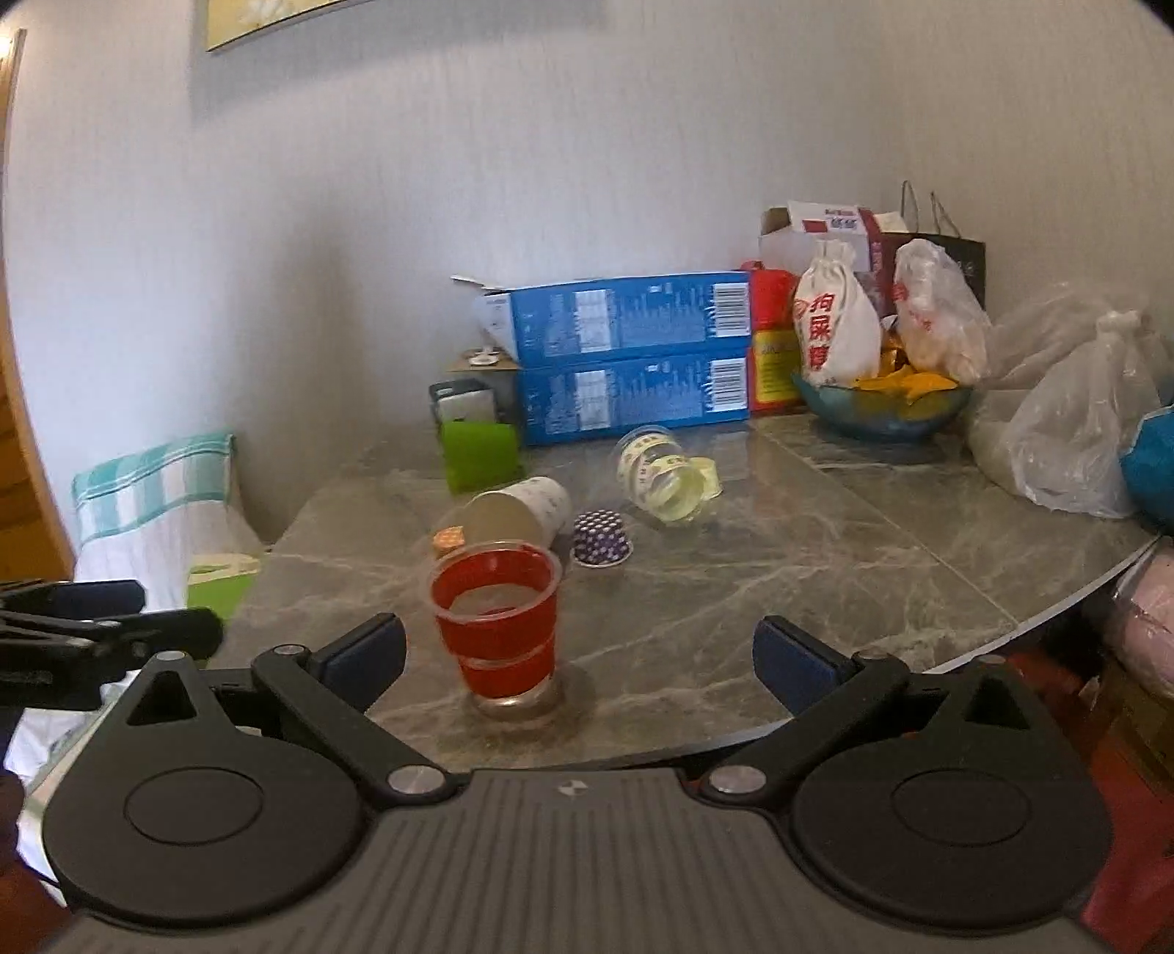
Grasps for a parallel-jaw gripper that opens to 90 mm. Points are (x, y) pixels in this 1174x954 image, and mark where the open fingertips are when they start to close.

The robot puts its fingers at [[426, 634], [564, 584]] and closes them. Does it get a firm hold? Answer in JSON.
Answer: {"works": true}

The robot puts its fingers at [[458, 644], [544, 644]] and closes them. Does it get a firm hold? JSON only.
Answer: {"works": false, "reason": "too_narrow"}

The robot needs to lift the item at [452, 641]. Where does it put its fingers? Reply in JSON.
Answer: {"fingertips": [[425, 634], [580, 599]]}

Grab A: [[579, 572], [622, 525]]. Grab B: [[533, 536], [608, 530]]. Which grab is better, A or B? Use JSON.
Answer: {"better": "A", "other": "slips"}

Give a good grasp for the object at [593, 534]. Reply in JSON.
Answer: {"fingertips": [[563, 552], [642, 542]]}

